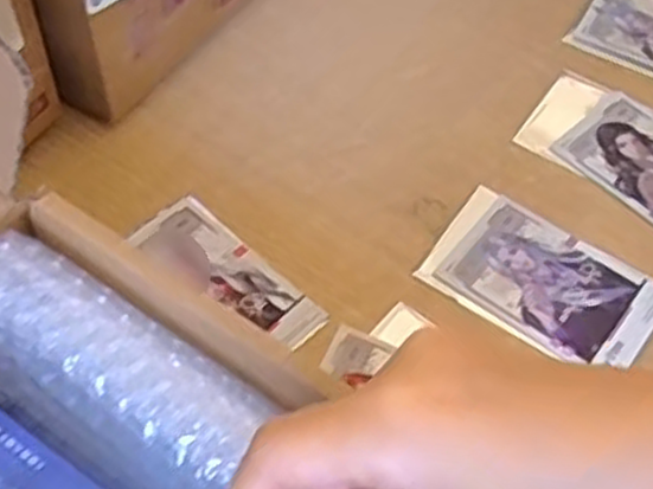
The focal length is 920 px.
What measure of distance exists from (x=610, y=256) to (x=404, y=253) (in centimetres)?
10.4

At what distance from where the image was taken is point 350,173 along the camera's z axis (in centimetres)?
48.5

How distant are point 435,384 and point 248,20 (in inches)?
15.00

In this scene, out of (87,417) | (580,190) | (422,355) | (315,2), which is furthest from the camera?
(315,2)

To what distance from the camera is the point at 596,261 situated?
18.00 inches

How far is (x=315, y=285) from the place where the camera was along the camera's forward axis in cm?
44.2

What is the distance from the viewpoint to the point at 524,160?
49.5cm

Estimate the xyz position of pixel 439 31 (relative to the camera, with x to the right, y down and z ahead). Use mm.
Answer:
(69, -130, 557)

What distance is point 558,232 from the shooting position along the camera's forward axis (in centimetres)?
46.6

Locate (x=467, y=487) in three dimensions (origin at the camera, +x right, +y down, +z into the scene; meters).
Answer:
(0.032, 0.055, 0.208)

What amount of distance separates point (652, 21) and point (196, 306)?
383 mm

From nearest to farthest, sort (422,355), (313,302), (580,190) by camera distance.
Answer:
(422,355)
(313,302)
(580,190)

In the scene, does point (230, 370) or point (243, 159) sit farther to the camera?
point (243, 159)

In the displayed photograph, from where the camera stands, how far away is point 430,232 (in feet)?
1.526

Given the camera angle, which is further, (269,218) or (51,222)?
(269,218)

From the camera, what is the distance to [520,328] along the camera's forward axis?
0.434 metres

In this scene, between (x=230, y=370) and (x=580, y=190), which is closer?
(x=230, y=370)

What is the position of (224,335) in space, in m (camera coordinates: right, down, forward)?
(-0.035, 0.031, 0.318)

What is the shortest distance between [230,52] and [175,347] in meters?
0.260

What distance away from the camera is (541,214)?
47.3 cm

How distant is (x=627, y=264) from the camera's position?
0.455m

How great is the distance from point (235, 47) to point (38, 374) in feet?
0.909

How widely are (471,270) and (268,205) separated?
10.7cm
